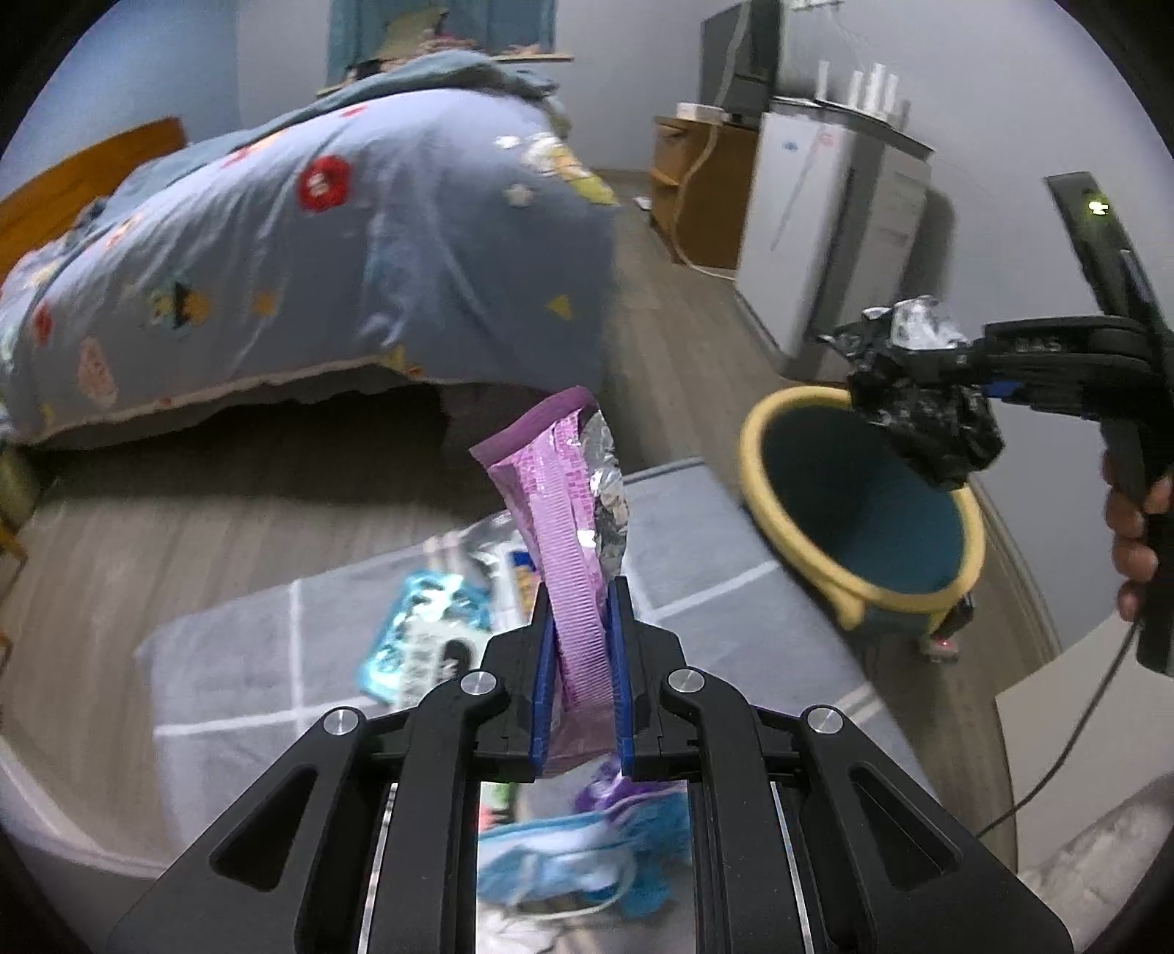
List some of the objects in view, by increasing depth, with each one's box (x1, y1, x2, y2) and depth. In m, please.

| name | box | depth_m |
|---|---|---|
| blue face mask | [477, 791, 690, 920] | 0.146 |
| purple wrapper | [572, 755, 675, 813] | 0.193 |
| trash bin | [740, 387, 985, 636] | 0.434 |
| white mini fridge | [736, 98, 931, 380] | 0.606 |
| brown wooden cabinet | [649, 117, 758, 269] | 1.173 |

